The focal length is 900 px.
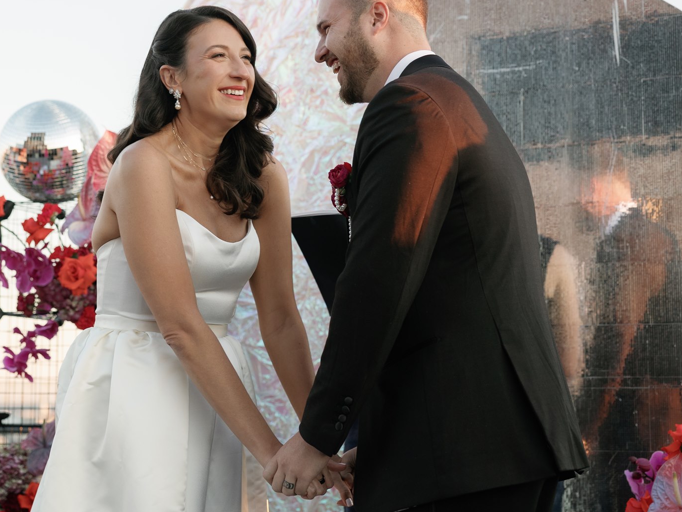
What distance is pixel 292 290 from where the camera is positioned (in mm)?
2362

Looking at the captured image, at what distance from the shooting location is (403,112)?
5.43 ft

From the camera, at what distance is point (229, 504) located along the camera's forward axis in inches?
84.5

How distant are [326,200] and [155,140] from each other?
199cm

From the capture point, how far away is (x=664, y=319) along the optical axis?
3331 mm

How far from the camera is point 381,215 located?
1615 millimetres

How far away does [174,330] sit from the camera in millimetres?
1998

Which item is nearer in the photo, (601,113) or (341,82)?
(341,82)

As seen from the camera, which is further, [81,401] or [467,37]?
[467,37]

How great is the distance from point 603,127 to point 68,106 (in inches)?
84.0

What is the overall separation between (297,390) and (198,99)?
2.59 feet

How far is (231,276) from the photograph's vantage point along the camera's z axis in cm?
218

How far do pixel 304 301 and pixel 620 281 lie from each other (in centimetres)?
142

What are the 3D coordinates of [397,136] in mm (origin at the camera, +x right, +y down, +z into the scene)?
(102, -218, 1639)

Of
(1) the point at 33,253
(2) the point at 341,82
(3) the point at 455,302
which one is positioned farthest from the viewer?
(1) the point at 33,253

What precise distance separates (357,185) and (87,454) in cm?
87

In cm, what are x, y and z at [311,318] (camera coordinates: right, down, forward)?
(-14, 28, 413)

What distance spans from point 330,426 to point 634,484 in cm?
177

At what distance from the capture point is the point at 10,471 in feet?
11.2

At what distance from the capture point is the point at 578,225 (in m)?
3.45

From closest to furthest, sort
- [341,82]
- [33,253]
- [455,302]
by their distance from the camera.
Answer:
[455,302] < [341,82] < [33,253]

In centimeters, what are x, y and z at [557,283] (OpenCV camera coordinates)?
(82, 10, 346)

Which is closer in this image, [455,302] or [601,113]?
[455,302]
